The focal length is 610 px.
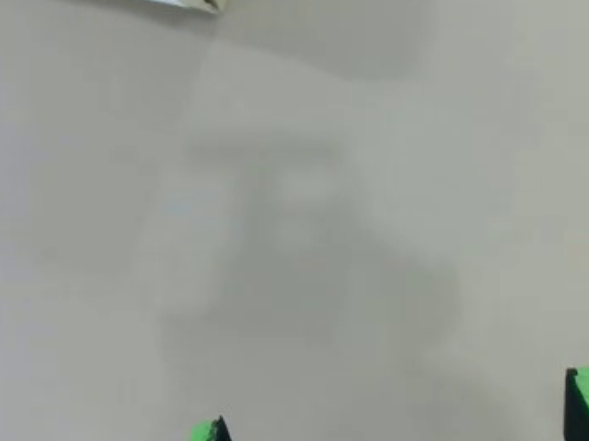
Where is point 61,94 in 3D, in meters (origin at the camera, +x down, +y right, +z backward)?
(-0.071, -0.130, -0.320)

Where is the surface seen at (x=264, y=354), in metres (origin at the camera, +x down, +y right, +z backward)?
(0.075, -0.017, -0.335)

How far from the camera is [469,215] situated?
32.9cm

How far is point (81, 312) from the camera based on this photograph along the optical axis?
0.33 metres

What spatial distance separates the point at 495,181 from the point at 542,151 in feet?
0.11

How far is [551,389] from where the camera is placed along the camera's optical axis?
1.114ft

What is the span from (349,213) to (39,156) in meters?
0.18

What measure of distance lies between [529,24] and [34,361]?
34.9 centimetres

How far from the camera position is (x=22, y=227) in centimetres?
32.6

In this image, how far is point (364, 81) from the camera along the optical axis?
0.32m

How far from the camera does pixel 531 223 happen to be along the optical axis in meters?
0.33

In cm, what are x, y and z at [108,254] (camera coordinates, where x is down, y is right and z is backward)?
(1.8, -10.3, -32.8)

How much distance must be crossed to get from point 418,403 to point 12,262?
250 millimetres

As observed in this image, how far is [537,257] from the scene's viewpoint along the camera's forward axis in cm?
33.2

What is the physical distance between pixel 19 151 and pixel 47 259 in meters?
0.06

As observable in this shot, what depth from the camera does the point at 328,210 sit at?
328mm

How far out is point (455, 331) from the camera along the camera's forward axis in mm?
335

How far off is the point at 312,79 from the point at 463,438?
22.7 cm
